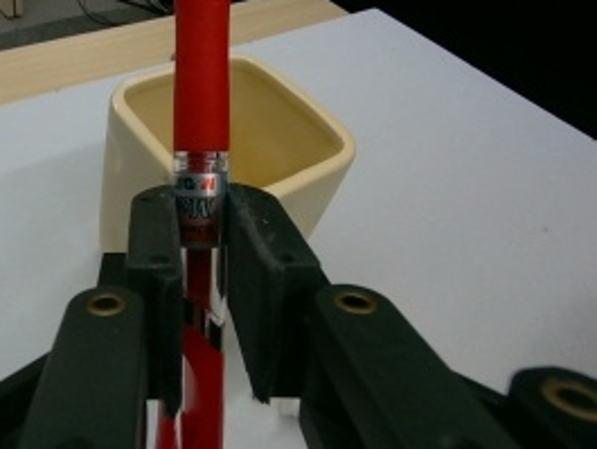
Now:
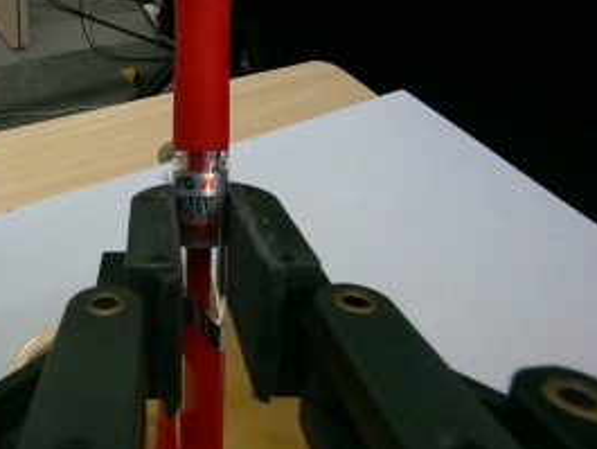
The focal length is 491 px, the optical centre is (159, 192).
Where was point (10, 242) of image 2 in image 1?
[58, 113]
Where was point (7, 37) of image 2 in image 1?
[2, 7]
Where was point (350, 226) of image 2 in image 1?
[329, 105]
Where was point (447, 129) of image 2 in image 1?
[411, 38]
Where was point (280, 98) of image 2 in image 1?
[269, 19]
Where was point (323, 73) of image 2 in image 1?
[305, 0]
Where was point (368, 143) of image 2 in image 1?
[344, 47]
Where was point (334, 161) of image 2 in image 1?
[315, 60]
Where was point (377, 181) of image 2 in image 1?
[351, 74]
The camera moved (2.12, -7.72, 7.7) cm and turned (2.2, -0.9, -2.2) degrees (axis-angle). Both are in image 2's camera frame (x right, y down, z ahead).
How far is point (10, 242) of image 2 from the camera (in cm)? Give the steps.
In image 1: (58, 113)
Lens distortion: small
With the camera's turn undone = (58, 113) rotated by (-2.2, 0.9, 2.2) degrees = (69, 129)
Parallax in y = 129 - 242 = -113 px
Pixels from centre = 129 - 192 = -63 px
Depth = (focal length * move down - pixels from centre * move ahead) / parallax = (491 * (-7.72) - (-63) * 7.7) / (-113) = (-3790.52 - (-485.1)) / (-113) = -3305.42 / (-113) = 29.3 cm
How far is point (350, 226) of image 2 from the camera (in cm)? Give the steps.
In image 1: (329, 105)
Lens distortion: small
With the camera's turn undone = (329, 105) rotated by (-2.2, 0.9, 2.2) degrees = (340, 131)
Parallax in y = 131 - 226 = -95 px
Pixels from centre = 131 - 192 = -61 px
Depth = (focal length * move down - pixels from centre * move ahead) / parallax = (491 * (-7.72) - (-61) * 7.7) / (-95) = (-3790.52 - (-469.7)) / (-95) = -3320.82 / (-95) = 35.0 cm
